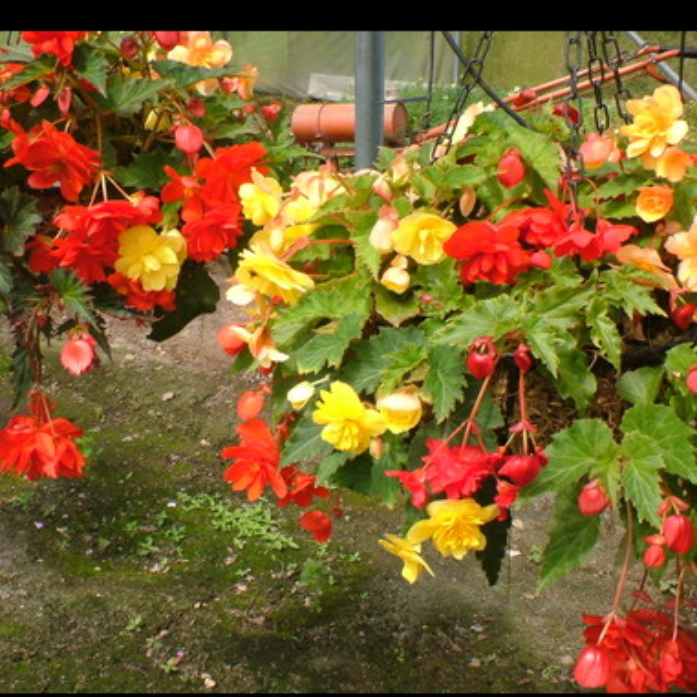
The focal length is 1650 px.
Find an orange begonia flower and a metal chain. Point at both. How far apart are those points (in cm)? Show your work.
Orange begonia flower: at (53, 160), depth: about 164.6 cm
Metal chain: at (573, 121), depth: about 153.7 cm
Gap across the image: about 49.8 cm
Depth gap = 164.6 - 153.7 = 10.9 cm
Distance = sqrt(gap across the image^2 + depth gap^2) = sqrt(49.8^2 + 10.9^2) = 51.0 cm
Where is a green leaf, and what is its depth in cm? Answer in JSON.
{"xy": [643, 476], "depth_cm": 135.0}
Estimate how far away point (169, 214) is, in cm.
168.8
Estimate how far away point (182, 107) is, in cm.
171.6
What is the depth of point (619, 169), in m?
1.508
